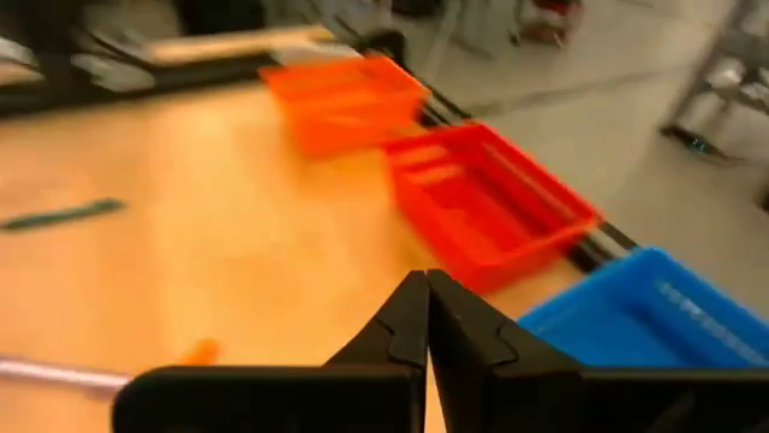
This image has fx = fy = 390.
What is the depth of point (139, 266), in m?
0.297
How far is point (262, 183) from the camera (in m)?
0.378
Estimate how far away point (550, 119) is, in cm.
229.2
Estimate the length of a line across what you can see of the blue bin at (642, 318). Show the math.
Physical size ≈ 12.3 cm
Opposite edges: (536, 308), (743, 308)
Size in the image = 743 − 536 = 207 px
